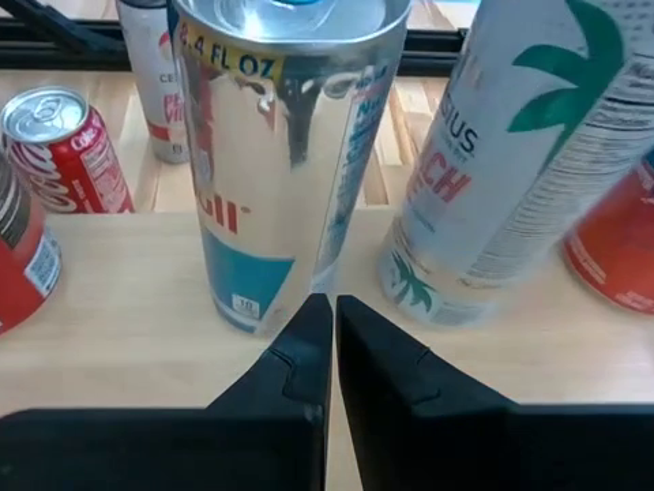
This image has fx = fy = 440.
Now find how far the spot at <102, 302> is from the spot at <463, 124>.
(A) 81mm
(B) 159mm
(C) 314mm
B
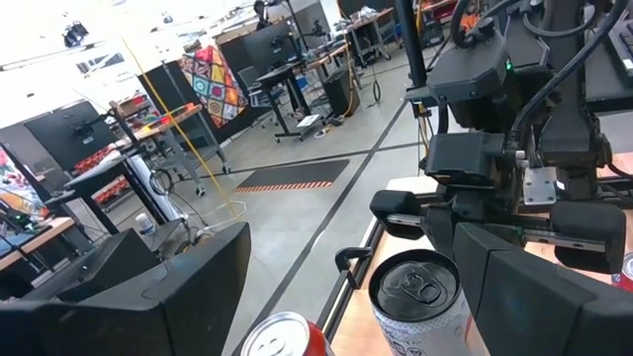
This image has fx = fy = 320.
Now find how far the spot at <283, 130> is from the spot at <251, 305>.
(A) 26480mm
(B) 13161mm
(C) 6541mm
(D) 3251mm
D
